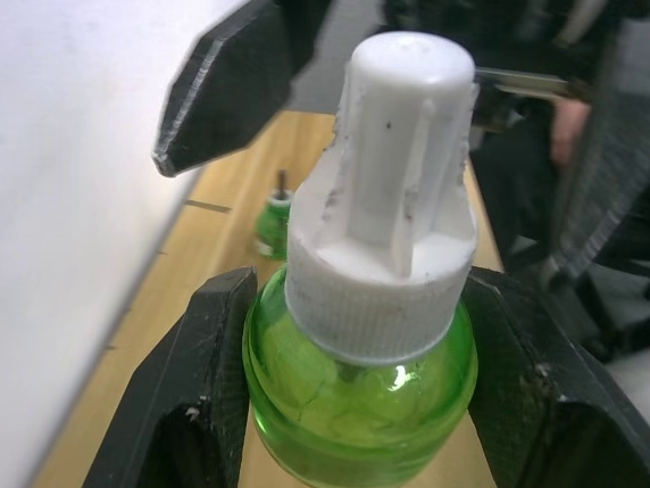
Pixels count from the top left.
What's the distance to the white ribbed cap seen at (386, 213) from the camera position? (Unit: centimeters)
5.6 cm.
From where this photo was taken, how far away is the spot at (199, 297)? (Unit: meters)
0.078 m.
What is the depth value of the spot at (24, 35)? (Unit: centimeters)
21.5 cm.
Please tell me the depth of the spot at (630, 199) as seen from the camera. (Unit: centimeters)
7.3 cm.
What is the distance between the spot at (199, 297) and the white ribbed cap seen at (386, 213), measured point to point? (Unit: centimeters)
3.9 cm.
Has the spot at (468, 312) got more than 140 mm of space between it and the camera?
Nope.
